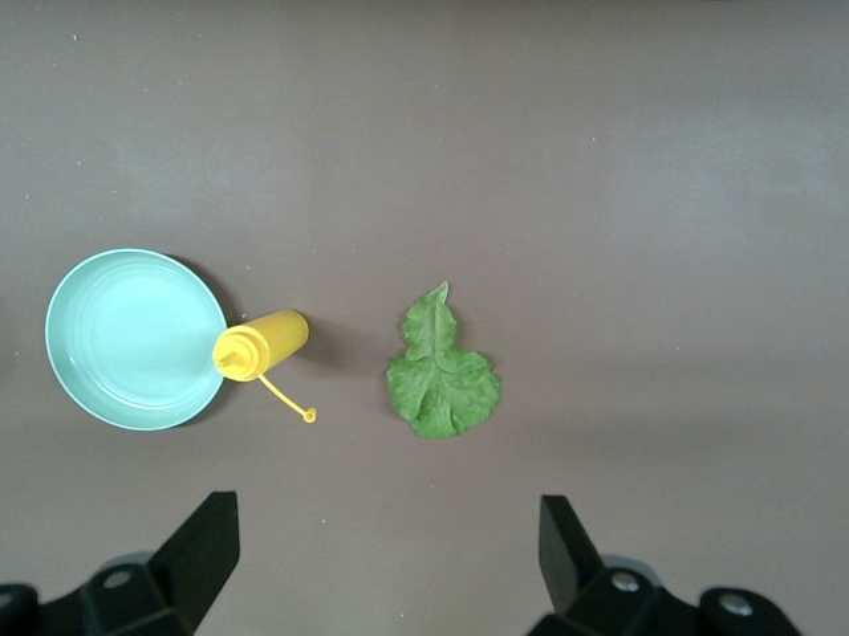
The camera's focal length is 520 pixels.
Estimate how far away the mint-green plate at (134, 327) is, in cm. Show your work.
Physical span ≈ 19.6 cm
Edges: (130, 428), (139, 249)
Span in pixels = √((139 - 130)² + (428 - 249)²) = 179 px
Depth = focal length · physical span / span in pixels = 520 · 19.6 / 179 = 56.9 cm
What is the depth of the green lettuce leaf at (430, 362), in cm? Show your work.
Physical span ≈ 14.1 cm
Edges: (406, 318), (467, 428)
Span in pixels = √((467 - 406)² + (428 - 318)²) = 126 px
Depth = focal length · physical span / span in pixels = 520 · 14.1 / 126 = 58.2 cm
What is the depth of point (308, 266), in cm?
55.5
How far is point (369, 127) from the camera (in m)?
0.532
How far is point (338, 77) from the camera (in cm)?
52.6
